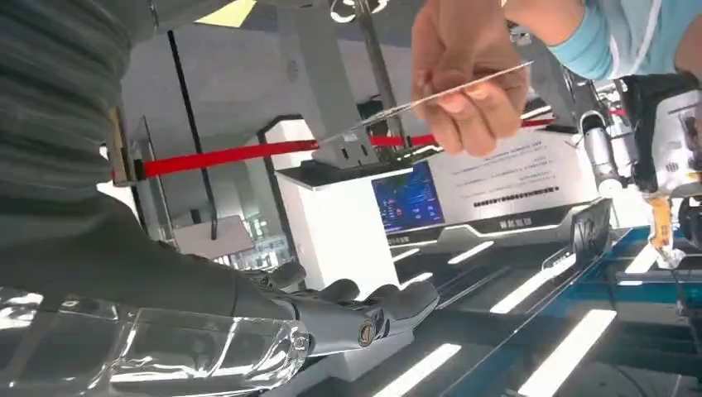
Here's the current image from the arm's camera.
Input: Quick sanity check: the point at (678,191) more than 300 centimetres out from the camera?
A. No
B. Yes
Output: A.
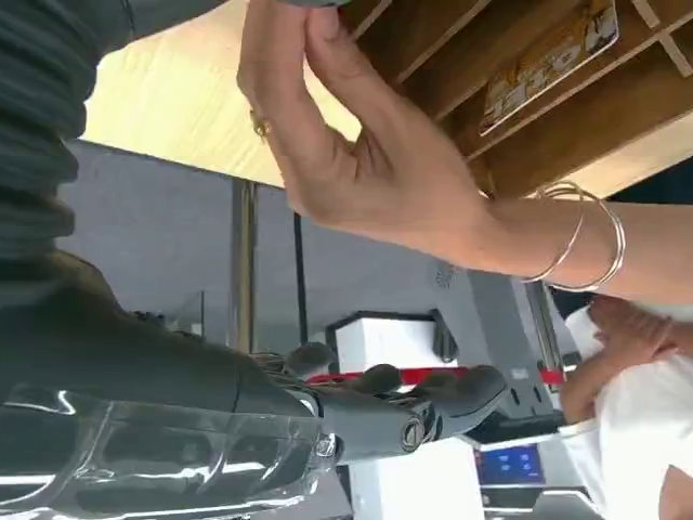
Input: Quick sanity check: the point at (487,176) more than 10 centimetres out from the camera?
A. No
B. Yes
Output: B.
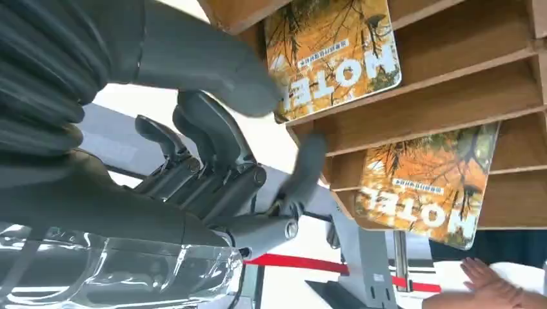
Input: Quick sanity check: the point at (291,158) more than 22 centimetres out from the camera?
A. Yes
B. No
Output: A.
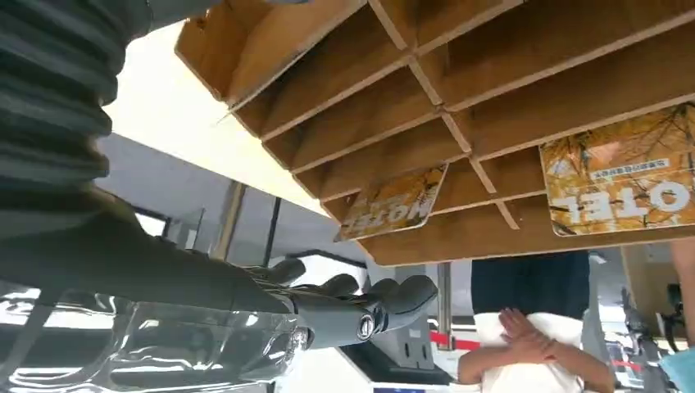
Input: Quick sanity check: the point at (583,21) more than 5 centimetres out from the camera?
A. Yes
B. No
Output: A.
